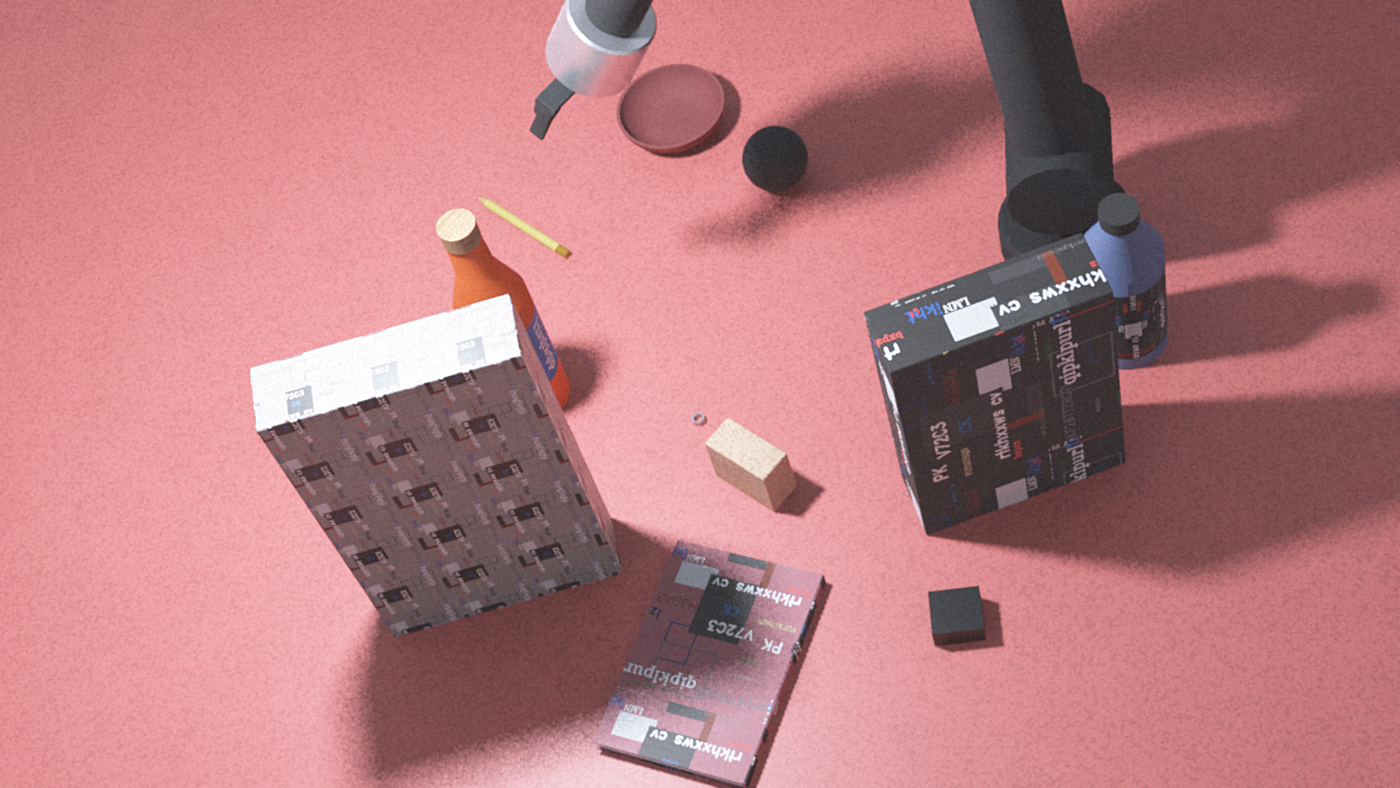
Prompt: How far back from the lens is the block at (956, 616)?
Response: about 1.62 m

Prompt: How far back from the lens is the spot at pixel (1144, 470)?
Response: about 1.68 m

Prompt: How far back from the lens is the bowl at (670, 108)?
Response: about 1.97 m

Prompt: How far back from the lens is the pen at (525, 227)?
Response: about 1.92 m

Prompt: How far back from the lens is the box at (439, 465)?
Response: about 1.55 m

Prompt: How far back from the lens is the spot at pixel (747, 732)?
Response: about 1.61 m

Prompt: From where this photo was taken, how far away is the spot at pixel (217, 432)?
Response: about 1.87 m

